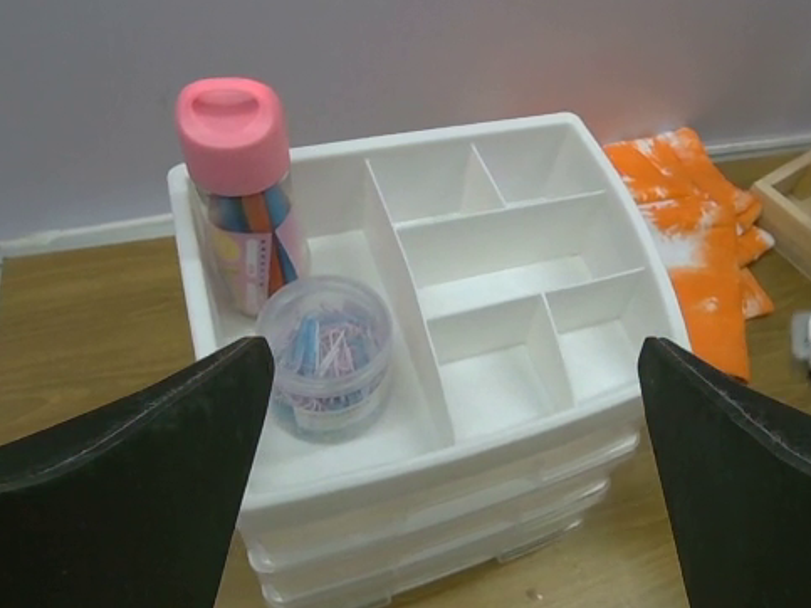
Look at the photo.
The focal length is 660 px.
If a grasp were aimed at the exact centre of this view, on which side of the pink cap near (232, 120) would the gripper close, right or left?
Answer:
right
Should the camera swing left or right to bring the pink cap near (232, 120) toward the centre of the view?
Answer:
left
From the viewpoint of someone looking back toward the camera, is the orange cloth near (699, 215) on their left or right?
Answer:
left
